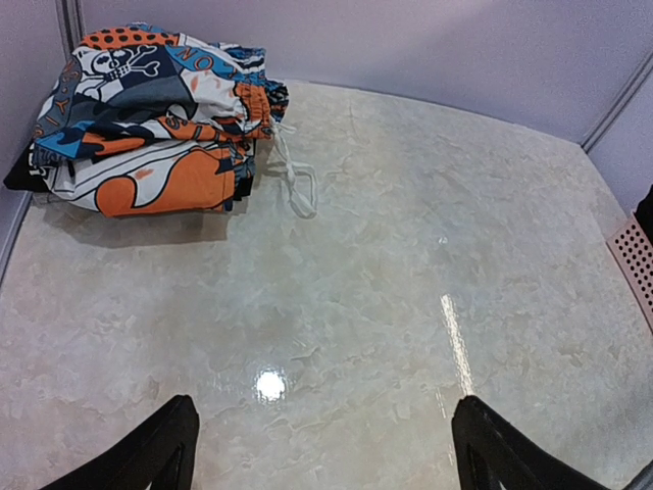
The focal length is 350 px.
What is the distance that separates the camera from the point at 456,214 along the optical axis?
1.444 feet

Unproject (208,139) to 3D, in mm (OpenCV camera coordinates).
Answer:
(-111, -96, 312)

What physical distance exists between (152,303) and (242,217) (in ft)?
0.43

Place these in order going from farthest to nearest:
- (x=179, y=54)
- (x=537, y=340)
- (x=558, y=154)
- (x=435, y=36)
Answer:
1. (x=558, y=154)
2. (x=435, y=36)
3. (x=537, y=340)
4. (x=179, y=54)

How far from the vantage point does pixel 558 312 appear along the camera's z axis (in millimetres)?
388

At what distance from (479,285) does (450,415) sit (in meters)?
0.16

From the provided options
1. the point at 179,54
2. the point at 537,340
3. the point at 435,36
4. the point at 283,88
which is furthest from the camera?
the point at 435,36

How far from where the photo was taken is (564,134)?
28.70 inches

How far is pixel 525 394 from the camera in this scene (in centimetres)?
31.2

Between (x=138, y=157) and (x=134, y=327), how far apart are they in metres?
0.15

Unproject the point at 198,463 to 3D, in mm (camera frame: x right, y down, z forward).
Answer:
(-98, 174, 220)

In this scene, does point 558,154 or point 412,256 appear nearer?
point 412,256

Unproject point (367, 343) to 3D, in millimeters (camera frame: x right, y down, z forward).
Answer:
(41, 97, 313)

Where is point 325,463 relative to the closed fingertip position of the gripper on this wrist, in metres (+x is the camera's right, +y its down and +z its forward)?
(0.001, 0.129, 0.150)

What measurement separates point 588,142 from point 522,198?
0.52m

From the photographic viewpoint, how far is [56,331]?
9.59 inches

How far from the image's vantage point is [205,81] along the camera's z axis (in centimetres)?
29.7

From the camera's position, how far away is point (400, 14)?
476 mm

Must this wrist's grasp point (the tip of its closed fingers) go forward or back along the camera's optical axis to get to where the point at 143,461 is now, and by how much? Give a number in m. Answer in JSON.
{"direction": "back", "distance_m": 0.032}

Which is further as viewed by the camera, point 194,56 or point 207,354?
point 194,56

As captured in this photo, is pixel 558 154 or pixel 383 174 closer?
pixel 383 174

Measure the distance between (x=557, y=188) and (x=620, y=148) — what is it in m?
0.38

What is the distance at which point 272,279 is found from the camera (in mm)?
329

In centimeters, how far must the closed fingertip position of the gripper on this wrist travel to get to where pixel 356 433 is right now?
20.4

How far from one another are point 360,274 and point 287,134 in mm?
222

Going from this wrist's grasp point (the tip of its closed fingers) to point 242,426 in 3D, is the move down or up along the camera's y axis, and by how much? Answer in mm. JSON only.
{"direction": "down", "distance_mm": 97}

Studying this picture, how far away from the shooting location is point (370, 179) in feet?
1.44
